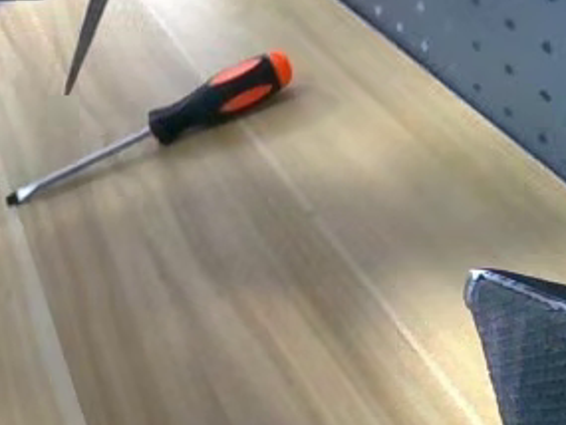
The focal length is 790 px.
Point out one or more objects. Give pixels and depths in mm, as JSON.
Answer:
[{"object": "screwdriver", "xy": [155, 132], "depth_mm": 462}]

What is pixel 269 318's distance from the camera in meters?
0.36

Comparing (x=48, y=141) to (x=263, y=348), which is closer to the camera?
(x=263, y=348)

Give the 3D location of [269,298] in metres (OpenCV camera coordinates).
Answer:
(-0.007, 0.040, 0.365)

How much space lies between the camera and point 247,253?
15.32 inches

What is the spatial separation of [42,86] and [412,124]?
26.6 centimetres

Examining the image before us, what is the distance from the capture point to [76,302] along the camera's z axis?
15.33 inches

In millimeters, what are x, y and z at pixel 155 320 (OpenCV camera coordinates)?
(-61, 52, 370)

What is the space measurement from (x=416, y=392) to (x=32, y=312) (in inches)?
7.71

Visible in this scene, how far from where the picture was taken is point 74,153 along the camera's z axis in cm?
48.0

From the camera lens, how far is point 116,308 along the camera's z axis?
0.38 metres

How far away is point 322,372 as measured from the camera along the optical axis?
33.2cm

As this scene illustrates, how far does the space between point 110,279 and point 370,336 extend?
0.453 feet

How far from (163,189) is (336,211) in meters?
0.10

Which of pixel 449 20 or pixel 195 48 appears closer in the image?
pixel 449 20

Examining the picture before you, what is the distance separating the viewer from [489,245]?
36.2cm

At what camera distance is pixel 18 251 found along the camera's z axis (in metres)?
0.43

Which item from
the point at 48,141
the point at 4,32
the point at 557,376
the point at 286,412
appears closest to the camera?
the point at 557,376
